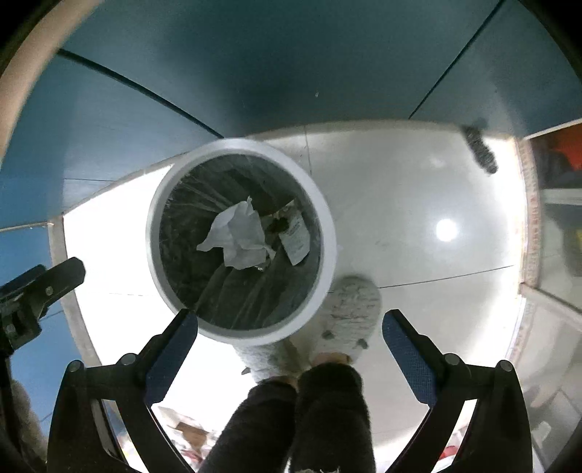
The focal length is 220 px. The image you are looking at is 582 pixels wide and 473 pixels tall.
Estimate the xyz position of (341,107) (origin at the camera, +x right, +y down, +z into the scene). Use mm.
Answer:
(82, -227, 308)

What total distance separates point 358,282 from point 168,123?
0.445m

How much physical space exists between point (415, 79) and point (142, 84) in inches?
12.52

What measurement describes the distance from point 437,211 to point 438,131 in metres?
0.176

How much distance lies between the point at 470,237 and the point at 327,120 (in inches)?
15.50

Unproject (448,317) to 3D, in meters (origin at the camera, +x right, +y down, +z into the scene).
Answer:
(0.372, 0.167, 0.417)

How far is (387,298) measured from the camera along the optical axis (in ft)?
1.416

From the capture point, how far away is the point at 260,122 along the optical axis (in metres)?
0.347

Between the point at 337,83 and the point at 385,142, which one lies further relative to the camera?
the point at 385,142

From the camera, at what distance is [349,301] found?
438 mm

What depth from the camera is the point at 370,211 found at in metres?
0.411

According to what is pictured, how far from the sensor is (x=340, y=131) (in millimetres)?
390

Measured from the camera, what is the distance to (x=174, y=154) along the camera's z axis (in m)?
0.408

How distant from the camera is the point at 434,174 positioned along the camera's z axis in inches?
14.78

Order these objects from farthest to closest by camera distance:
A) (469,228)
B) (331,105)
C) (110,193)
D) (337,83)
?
(110,193)
(469,228)
(331,105)
(337,83)

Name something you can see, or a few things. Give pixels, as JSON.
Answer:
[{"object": "small printed packet", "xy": [297, 238]}, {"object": "crumpled white tissue", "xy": [236, 233]}]

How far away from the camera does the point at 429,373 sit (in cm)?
6.2

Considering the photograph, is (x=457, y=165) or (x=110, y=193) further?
(x=110, y=193)
